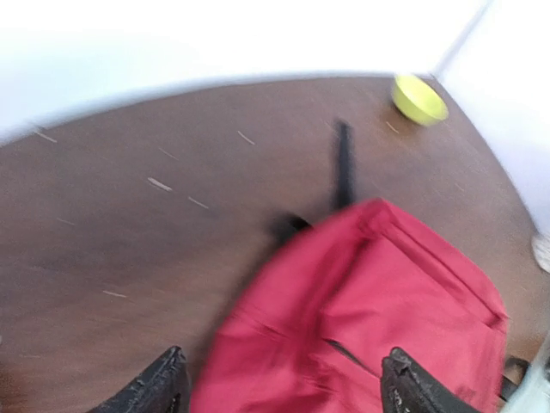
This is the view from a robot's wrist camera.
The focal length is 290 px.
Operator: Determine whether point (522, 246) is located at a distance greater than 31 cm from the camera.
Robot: Yes.
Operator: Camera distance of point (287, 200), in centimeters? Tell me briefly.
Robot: Its depth is about 38.0 cm.
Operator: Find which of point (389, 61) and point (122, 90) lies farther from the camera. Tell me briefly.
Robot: Point (389, 61) lies farther out.
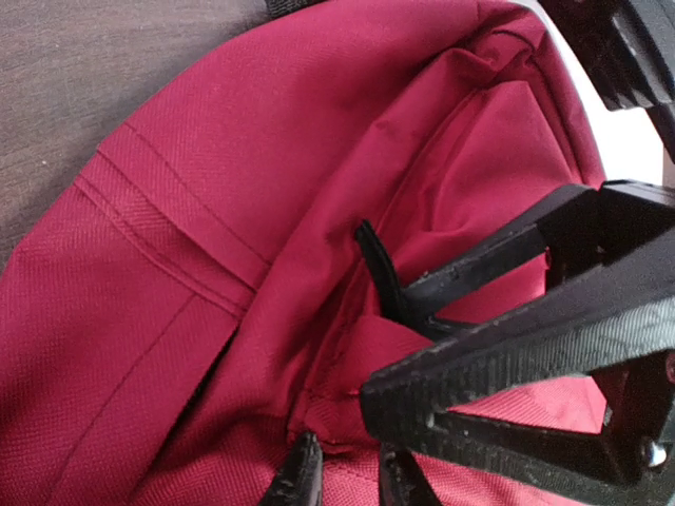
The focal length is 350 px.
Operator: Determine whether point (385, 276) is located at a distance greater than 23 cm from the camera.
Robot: No.
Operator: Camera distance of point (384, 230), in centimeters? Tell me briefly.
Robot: Its depth is about 11.9 cm.
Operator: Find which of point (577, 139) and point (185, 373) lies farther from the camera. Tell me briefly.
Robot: Point (577, 139) lies farther out.
